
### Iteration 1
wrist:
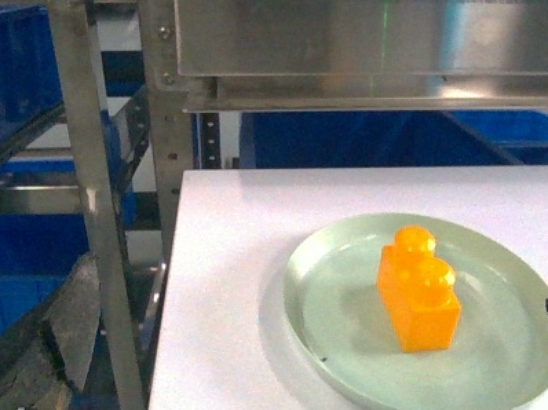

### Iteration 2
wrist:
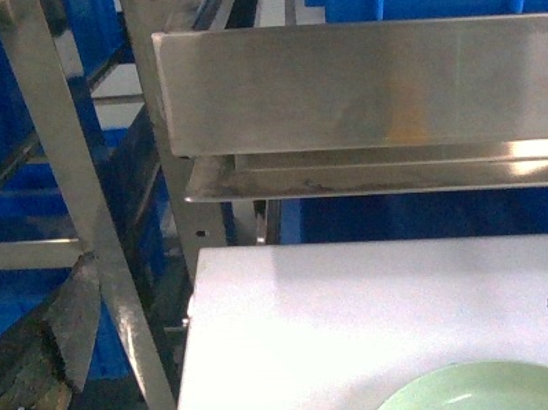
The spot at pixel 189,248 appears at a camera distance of 56 cm.
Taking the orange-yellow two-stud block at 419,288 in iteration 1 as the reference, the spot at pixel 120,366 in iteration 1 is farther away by 49 cm.
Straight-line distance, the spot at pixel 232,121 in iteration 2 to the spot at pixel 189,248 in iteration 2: 29 cm.
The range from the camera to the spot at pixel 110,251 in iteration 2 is 52 cm.
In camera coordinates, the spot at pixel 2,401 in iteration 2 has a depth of 7 cm.
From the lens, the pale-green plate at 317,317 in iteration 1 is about 36 cm away.
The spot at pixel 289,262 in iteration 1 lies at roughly 38 cm from the camera.
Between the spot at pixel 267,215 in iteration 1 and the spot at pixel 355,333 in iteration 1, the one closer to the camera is the spot at pixel 355,333 in iteration 1.
